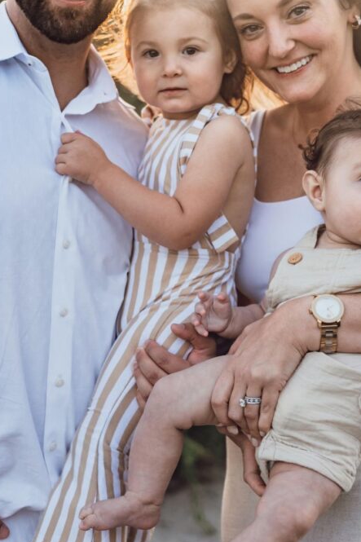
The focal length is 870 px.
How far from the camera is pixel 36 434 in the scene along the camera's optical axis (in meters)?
2.39

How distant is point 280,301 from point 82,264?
0.56m

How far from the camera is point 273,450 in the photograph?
6.98 ft

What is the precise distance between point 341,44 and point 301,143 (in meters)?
0.33

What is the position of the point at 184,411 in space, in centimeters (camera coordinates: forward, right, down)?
(232, 1, 37)

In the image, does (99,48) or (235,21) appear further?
(99,48)

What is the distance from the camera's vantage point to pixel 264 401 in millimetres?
2181

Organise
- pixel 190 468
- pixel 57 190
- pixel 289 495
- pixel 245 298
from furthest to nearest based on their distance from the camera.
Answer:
pixel 190 468, pixel 245 298, pixel 57 190, pixel 289 495

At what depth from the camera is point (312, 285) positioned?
2.27 meters

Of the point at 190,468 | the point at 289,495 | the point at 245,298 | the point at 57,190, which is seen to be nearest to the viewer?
the point at 289,495

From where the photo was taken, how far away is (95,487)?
93.3 inches

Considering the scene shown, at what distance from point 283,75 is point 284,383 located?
98 centimetres

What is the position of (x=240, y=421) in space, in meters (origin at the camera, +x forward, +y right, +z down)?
(2.24, 0.15, 0.38)

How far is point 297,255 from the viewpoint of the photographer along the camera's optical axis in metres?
2.33

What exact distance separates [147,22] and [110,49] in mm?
519

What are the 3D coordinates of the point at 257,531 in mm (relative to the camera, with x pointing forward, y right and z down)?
(2012, 175, 593)

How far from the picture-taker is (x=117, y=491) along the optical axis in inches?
95.7

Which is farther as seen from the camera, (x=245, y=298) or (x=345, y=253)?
(x=245, y=298)

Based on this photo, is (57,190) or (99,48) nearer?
(57,190)

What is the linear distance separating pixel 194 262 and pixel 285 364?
54 cm

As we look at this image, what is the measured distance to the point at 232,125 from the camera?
258cm

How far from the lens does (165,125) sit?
9.00ft

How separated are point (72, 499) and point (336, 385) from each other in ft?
2.55
